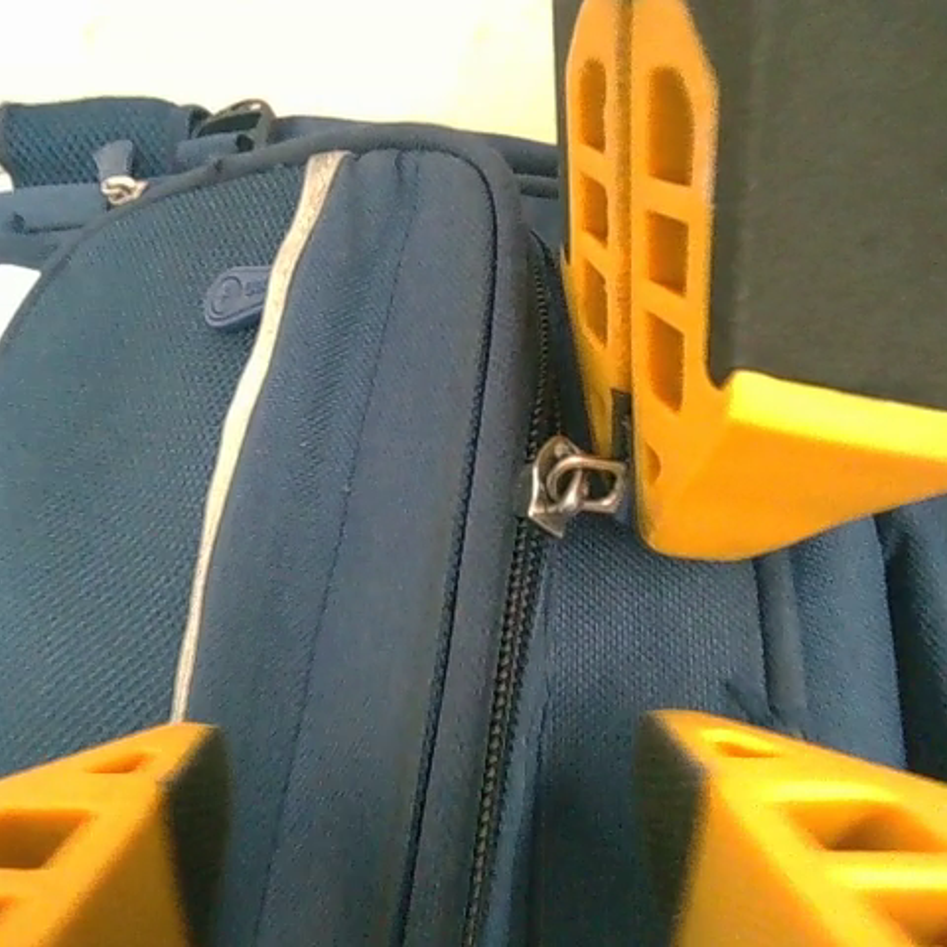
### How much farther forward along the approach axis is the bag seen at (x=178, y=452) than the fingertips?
In the pointing direction, the distance still to close between the jaws and the bag seen at (x=178, y=452) is 0.063 meters.

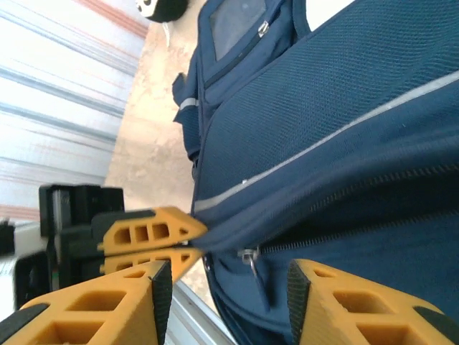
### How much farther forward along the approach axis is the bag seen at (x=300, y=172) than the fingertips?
In the pointing direction, the distance still to close between the jaws and the bag seen at (x=300, y=172) is 0.073 meters.

